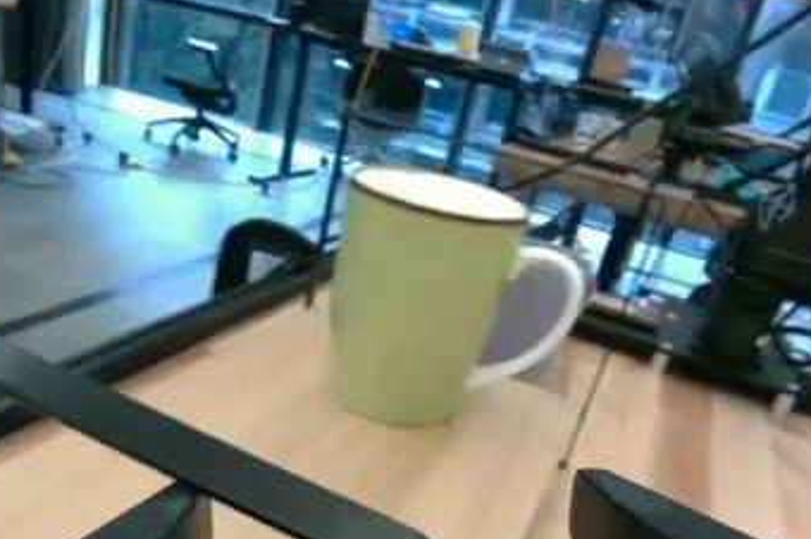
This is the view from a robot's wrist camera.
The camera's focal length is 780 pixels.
Operator: how wide the green mug is? Reply in plain English.
Robot: 4.8 inches
